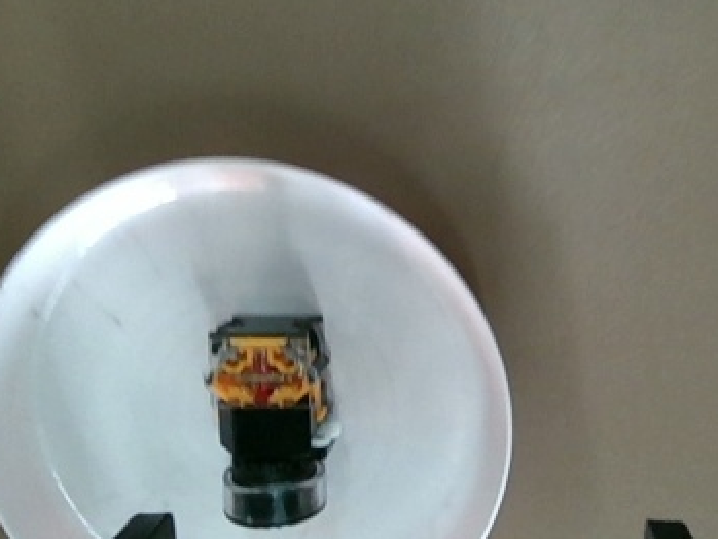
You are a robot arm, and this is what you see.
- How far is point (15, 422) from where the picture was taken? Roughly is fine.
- About 30 centimeters.
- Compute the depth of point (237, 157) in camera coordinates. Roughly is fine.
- About 28 centimeters.
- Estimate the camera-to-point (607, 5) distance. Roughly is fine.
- About 25 centimeters.
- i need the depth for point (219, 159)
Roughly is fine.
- About 28 centimeters.
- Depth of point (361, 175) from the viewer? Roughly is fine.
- About 27 centimeters.
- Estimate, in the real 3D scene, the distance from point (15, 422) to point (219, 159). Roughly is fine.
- About 12 centimeters.
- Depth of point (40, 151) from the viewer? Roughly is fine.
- About 29 centimeters.
